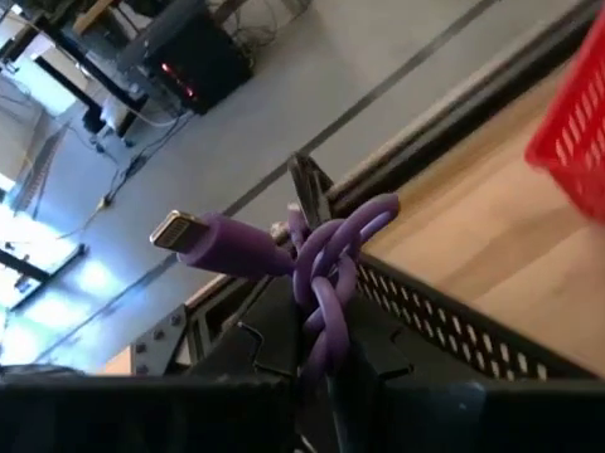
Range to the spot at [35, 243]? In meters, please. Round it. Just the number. 3.2
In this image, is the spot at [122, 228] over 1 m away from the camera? Yes.
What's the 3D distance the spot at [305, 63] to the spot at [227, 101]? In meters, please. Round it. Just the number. 0.6
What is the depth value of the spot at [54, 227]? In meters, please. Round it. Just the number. 3.1
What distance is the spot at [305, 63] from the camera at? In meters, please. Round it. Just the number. 2.4
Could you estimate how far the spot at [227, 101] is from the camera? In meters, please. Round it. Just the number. 2.7
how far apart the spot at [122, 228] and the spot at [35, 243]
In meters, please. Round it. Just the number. 1.2
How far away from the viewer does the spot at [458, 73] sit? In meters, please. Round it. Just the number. 1.7
